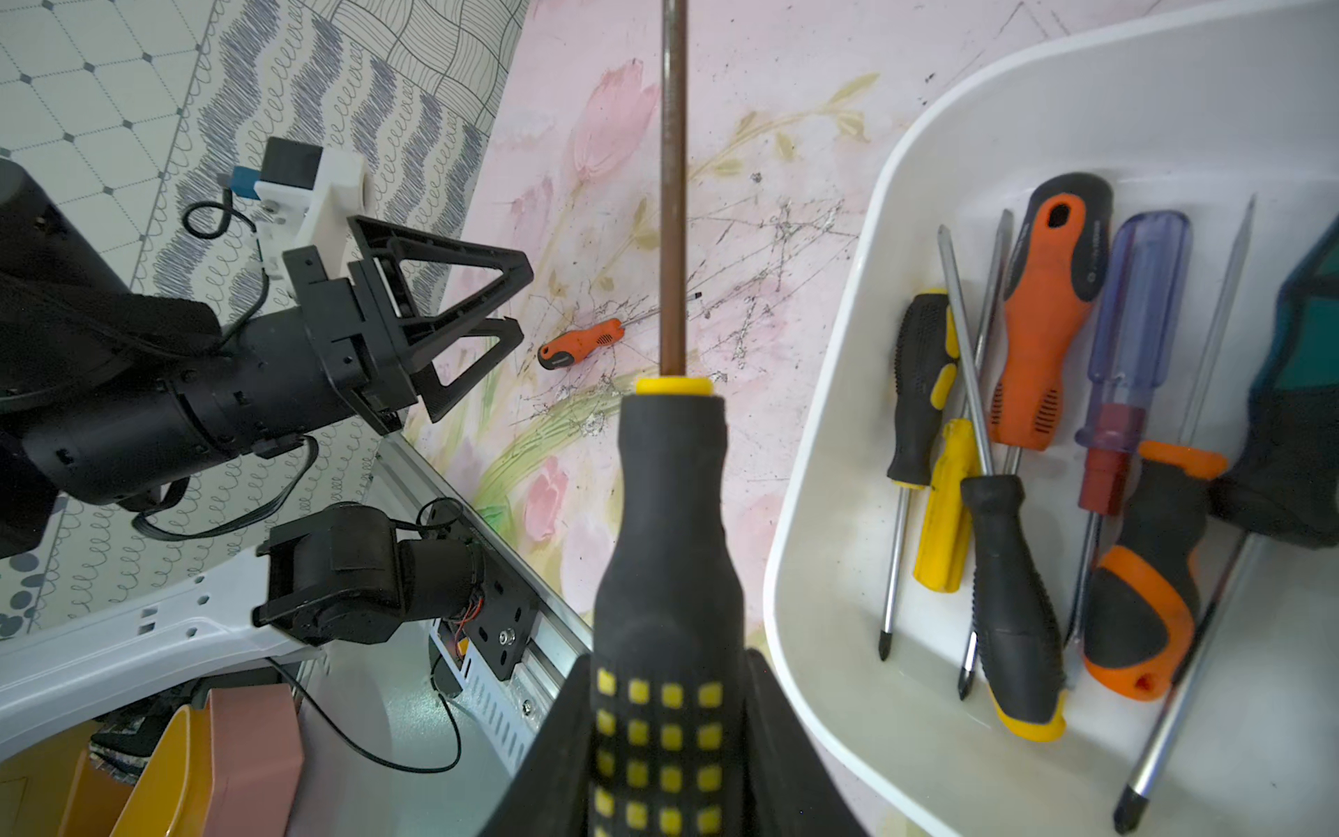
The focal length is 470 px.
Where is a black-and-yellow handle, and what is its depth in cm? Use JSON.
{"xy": [667, 692], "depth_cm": 6.3}
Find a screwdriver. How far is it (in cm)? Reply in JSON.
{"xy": [1141, 614], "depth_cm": 15.2}
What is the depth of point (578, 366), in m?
0.404
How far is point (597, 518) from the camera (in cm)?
35.7
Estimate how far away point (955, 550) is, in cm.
19.7
